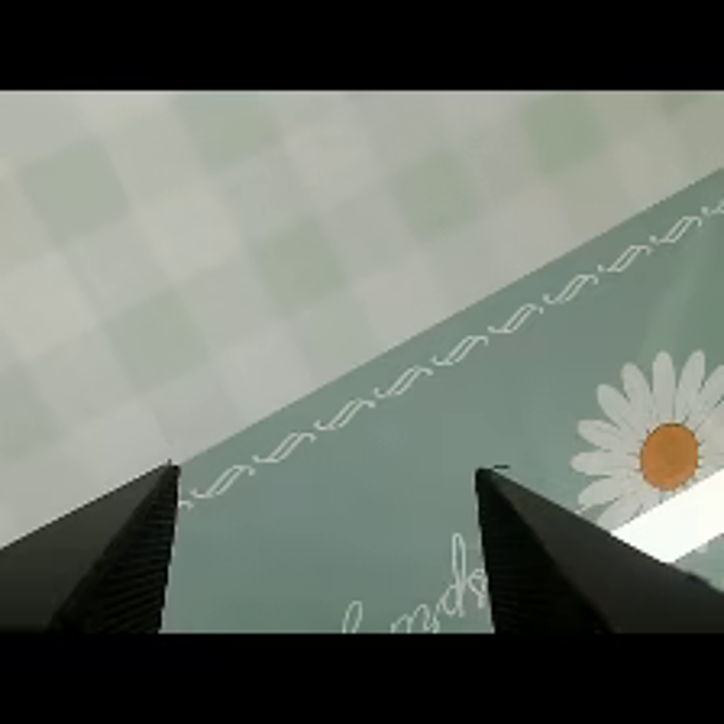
### What's farther from the viewpoint: the spot at (72,425) or the spot at (709,250)?
The spot at (709,250)

### Estimate the camera's range to the spot at (379,127). Write numbers in words.
Three hundred eighty-three millimetres

### Depth reading at the spot at (379,386)? Write numbers in words.
Three hundred ninety-six millimetres

### How far does the spot at (450,599) sit from the spot at (72,425)? Write numbers in words.
Two hundred sixteen millimetres

### Report the depth value at the spot at (389,518). Write numbers in words.
Four hundred four millimetres

### The spot at (379,386) and the spot at (379,127): distance? Write numbers in words.
One hundred twenty-eight millimetres

### Between the spot at (75,415) and the spot at (389,518), what's the distance? Write numbers in words.
One hundred sixty-five millimetres

